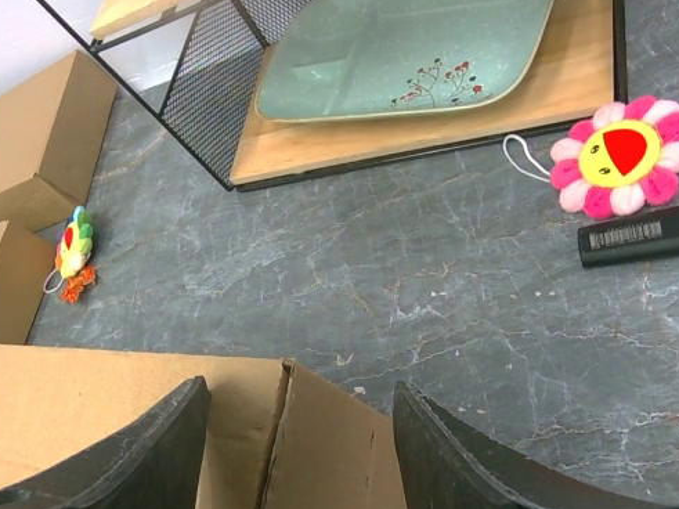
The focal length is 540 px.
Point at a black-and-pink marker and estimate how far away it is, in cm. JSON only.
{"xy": [664, 227], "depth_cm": 26.6}
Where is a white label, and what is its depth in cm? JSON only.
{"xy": [632, 235], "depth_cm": 27.3}
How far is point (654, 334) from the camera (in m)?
0.263
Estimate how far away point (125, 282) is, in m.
0.496
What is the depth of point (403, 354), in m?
0.327
